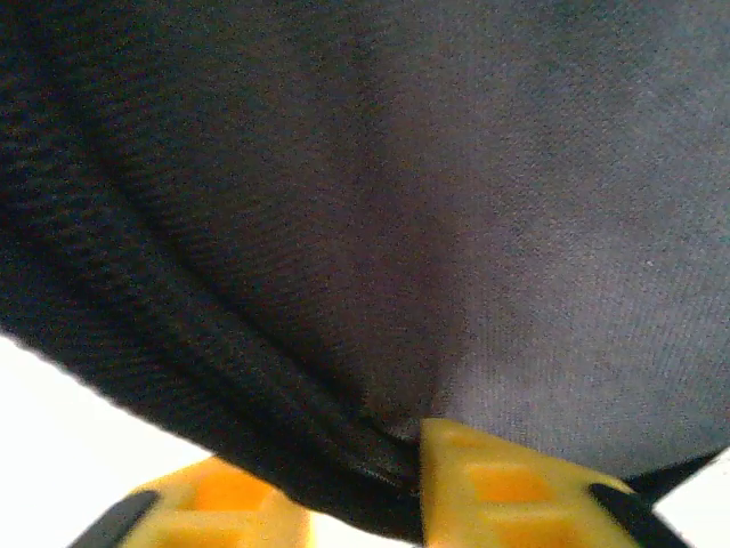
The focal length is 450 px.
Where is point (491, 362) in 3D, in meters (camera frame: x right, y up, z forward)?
(0.035, -0.025, 0.125)

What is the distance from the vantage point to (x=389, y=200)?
99 mm

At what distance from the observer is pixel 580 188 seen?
0.347 feet

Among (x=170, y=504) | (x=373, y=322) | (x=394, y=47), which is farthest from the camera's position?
(x=373, y=322)

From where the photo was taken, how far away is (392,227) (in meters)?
0.102

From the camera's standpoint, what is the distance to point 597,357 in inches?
5.08

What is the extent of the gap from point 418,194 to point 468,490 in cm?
6.1

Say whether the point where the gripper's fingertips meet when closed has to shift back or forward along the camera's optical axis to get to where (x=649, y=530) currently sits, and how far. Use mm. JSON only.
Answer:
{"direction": "back", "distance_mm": 39}

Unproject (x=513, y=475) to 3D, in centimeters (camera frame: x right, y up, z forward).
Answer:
(2.4, -3.2, 7.1)

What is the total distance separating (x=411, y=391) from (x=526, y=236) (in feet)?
0.161

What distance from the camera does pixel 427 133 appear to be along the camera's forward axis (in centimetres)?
9.5

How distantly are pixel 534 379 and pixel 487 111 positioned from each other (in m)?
0.078

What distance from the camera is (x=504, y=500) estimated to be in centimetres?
7.3

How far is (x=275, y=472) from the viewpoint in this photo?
0.228 feet

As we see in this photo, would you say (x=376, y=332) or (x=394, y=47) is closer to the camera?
(x=394, y=47)

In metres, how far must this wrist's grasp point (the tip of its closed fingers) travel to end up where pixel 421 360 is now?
0.030

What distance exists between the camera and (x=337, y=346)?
106mm

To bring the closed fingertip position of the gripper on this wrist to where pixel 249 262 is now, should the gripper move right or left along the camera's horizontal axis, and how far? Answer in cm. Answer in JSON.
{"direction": "left", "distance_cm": 2.6}

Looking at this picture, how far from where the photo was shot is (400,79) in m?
0.088

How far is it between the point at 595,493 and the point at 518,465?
12 mm

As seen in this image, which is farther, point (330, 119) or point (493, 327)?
point (493, 327)

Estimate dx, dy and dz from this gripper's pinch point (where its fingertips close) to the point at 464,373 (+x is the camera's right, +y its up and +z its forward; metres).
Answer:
(0.026, 0.007, 0.031)

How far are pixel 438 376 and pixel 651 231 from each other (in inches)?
2.58

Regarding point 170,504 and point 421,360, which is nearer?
point 170,504

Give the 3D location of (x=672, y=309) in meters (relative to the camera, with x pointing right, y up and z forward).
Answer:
(0.084, -0.010, 0.122)

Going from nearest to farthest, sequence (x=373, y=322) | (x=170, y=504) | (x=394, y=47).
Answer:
(x=170, y=504), (x=394, y=47), (x=373, y=322)
